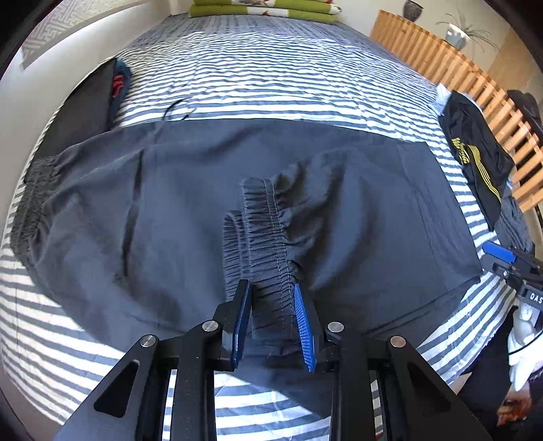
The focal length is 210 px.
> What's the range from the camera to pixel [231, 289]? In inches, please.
6.3
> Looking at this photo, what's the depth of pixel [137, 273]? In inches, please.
6.4
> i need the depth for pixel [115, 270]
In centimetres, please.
15.6
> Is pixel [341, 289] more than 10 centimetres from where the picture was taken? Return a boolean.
True
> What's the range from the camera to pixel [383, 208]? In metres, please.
0.235
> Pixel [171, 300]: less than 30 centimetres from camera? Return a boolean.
True
